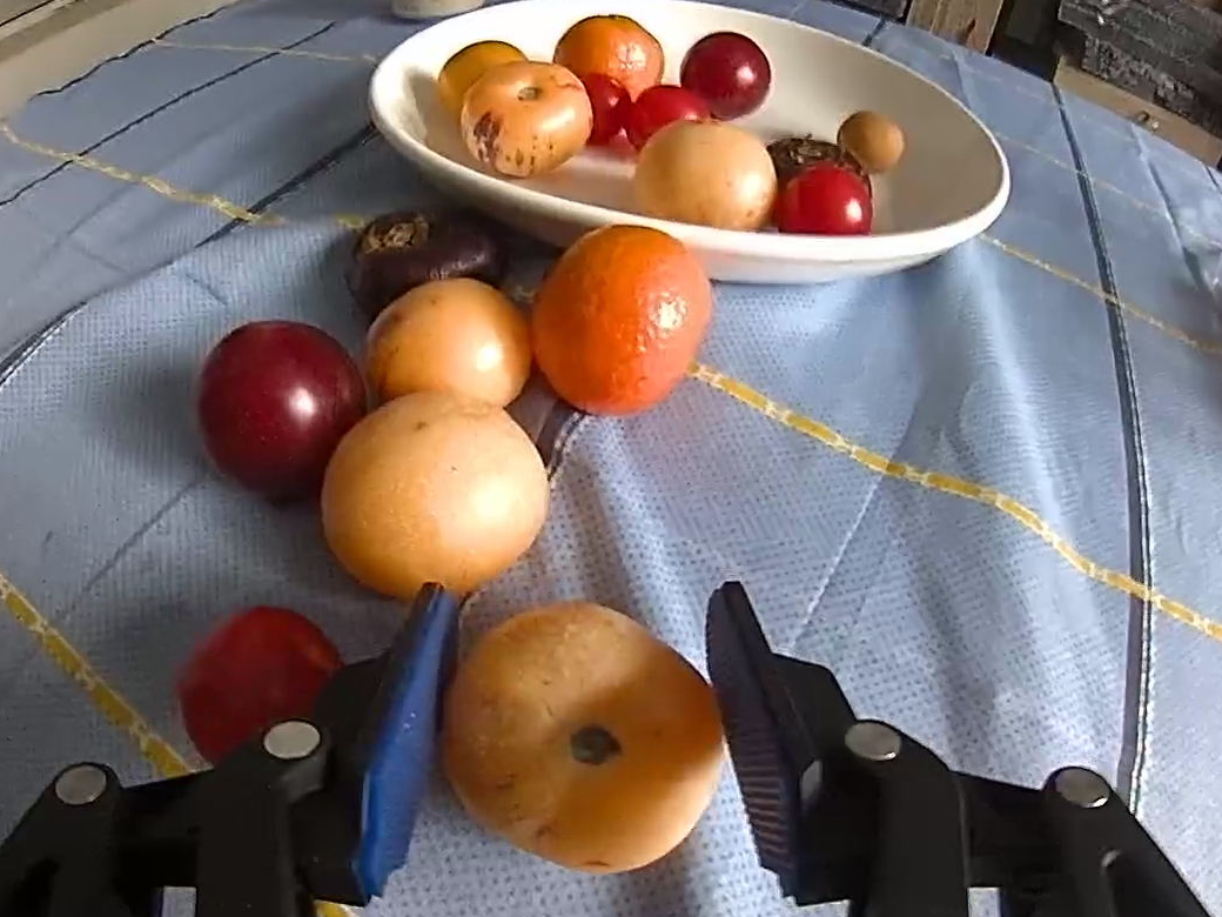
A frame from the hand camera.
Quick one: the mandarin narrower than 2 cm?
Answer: Nope.
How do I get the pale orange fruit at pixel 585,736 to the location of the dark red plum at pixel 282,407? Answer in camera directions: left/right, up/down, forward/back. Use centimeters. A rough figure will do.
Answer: left by 6; up by 5; forward by 5
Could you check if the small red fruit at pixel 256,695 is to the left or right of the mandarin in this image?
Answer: left
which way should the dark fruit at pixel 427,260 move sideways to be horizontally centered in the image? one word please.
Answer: right
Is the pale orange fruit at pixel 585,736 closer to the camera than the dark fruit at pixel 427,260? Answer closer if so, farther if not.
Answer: closer
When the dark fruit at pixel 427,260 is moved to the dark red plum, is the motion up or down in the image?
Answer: down
